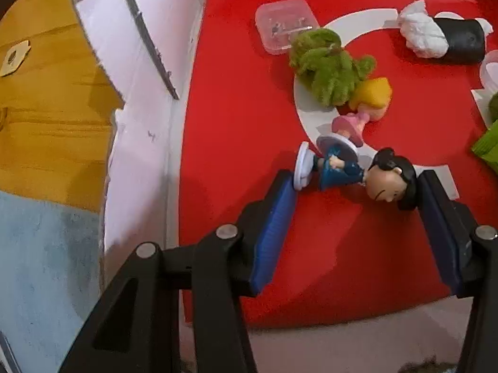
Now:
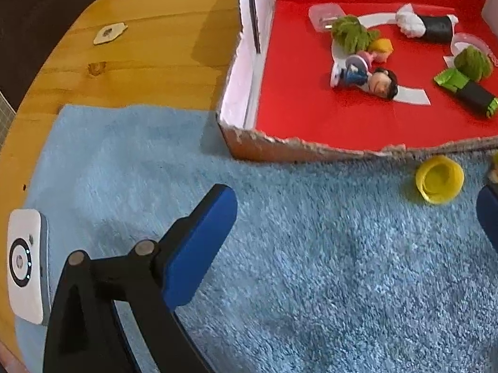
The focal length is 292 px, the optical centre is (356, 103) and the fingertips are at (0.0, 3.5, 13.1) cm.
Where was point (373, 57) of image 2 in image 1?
[364, 123]
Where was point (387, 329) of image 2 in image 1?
out of view
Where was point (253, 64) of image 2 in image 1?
[166, 124]
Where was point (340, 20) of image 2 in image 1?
[305, 40]
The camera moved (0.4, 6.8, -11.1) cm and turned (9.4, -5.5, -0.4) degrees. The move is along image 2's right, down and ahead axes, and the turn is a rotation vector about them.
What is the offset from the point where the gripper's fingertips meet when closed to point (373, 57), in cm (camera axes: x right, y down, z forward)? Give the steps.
Match in image 1: (364, 123)
Lens distortion: small
Corrected for the turn = (364, 123) rotated by (-9.4, 5.5, 0.4) degrees = (393, 173)
Disparity in y = 173 - 57 = 116 px
Pixels from centre = 173 - 103 = 70 px
Depth = (focal length * move down - pixels from centre * move ahead) / disparity = (292 * 6.8 - 70 * (-11.1)) / 116 = (1985.6 - (-777)) / 116 = 2762.6 / 116 = 23.8 cm
Right of the camera = (x - centre x) * depth / focal length = (373 - 356) * 23.8 / 292 = 1.4 cm
Down from the camera = (y - centre y) * depth / focal length = (57 - 103) * 23.8 / 292 = -3.7 cm
Offset = (right, down, depth) - fingertips = (1.4, -3.7, 23.8) - (0.0, 3.5, 13.1) = (1.4, -7.2, 10.7) cm
Is that point where the fingertips would close? no
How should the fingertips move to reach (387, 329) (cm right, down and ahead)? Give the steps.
Match in image 1: out of view, so can't triangulate
Depth: about 12.5 cm
Right of the camera: about 1.7 cm
Down from the camera: about 12.5 cm
Offset = (right, down, depth) - fingertips = (1.7, 12.5, 12.5) - (0.0, 3.5, 13.1) = (1.7, 9.0, -0.6) cm
Is that point where the fingertips would close? no
